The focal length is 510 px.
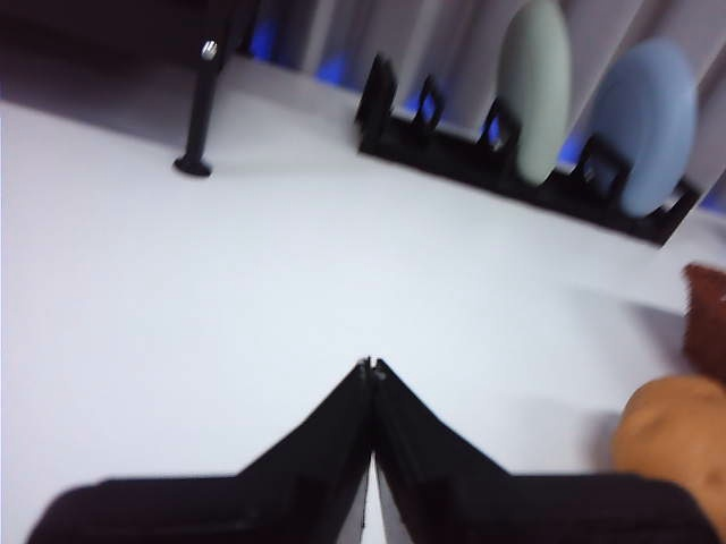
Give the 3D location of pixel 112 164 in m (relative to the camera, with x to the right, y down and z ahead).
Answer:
(-0.190, -0.079, 0.381)

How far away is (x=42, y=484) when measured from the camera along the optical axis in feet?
0.633

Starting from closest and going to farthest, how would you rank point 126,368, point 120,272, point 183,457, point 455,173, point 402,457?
point 402,457 < point 183,457 < point 126,368 < point 120,272 < point 455,173

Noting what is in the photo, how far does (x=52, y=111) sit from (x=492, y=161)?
45.2 cm

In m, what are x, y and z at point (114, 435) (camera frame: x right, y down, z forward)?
(-0.108, 0.068, 0.217)

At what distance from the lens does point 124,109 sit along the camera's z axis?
45.7 centimetres

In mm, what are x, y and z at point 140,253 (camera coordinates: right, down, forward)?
(-140, -12, 313)

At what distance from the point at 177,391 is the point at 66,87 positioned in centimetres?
34.9

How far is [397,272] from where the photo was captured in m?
0.392

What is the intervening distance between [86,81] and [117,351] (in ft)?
1.120

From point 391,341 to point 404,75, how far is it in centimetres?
52.5

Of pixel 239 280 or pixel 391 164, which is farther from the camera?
pixel 391 164

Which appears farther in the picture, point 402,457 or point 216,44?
point 216,44

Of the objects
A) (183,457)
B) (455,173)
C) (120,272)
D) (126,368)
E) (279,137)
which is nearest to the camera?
(183,457)

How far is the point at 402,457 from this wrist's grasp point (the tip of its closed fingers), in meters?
0.049

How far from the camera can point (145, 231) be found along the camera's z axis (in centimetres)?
33.0

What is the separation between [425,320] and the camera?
0.354 meters

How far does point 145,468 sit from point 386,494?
14.9 centimetres

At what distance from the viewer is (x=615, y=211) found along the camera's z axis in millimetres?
624

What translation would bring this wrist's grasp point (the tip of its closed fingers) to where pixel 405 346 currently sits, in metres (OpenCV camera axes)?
(0.021, 0.020, 0.193)

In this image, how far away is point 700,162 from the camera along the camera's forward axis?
85.1cm

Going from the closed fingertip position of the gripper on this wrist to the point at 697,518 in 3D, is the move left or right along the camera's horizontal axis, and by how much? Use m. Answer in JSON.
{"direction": "right", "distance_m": 0.033}

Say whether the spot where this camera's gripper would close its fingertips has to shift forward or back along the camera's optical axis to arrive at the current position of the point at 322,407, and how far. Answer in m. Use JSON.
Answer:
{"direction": "back", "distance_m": 0.031}

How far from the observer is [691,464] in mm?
237

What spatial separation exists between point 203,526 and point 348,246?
34.9 cm

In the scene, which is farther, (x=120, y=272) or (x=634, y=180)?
(x=634, y=180)

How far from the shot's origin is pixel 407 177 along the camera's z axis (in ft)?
1.807
